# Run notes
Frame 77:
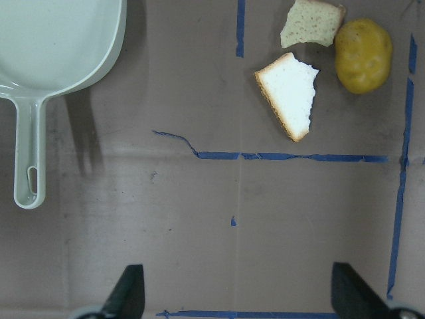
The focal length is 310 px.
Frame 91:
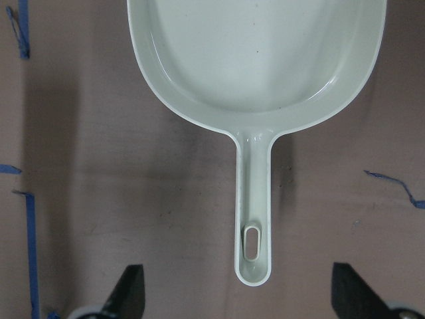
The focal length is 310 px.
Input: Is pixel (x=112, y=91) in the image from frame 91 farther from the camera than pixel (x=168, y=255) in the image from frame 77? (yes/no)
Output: No
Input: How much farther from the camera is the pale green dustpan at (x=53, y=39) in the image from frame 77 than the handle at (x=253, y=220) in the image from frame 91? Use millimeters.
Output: 150
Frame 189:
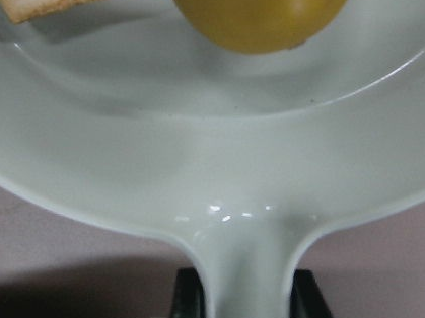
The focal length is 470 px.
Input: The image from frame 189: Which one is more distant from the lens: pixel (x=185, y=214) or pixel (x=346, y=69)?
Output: pixel (x=346, y=69)
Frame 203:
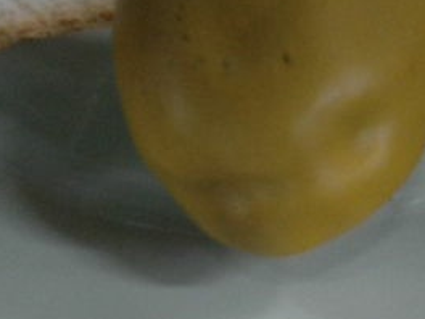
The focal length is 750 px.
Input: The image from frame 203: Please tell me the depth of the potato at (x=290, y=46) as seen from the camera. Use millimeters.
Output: 120
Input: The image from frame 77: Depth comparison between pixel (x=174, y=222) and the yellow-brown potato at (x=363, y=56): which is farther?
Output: pixel (x=174, y=222)
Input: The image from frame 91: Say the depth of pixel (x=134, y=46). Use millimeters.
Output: 254
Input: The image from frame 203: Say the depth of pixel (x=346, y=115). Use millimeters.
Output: 124
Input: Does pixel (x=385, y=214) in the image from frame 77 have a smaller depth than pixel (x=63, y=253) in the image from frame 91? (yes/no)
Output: No
